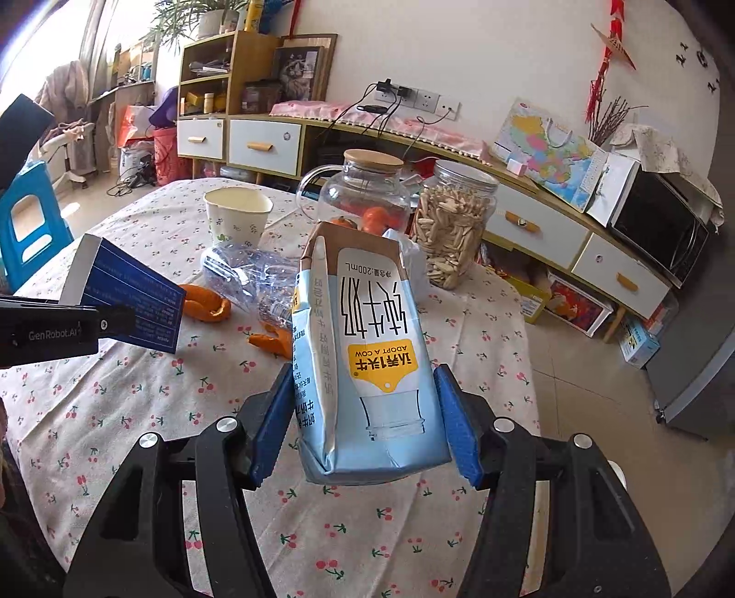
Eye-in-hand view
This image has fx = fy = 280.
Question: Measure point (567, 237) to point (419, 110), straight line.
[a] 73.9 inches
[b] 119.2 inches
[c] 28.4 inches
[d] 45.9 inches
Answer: c

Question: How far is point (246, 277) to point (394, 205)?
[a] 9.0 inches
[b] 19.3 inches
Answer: a

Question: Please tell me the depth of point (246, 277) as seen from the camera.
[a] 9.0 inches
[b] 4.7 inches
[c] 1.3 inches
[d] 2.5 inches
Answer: a

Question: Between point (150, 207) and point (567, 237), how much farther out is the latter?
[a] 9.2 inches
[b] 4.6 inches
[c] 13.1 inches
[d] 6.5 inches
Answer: c

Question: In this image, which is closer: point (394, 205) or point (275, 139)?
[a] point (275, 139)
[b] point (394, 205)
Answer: b

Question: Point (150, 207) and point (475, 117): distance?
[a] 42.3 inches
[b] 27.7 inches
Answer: a

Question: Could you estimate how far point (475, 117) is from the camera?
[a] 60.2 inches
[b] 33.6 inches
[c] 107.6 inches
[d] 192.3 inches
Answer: b

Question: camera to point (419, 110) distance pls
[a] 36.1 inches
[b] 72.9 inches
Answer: a

